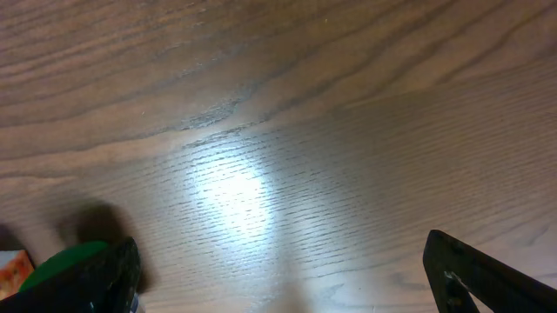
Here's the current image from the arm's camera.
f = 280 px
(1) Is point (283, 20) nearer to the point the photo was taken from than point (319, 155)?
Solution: yep
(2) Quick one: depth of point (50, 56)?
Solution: 18.3 cm
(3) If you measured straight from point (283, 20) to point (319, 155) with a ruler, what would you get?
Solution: 9.9 cm
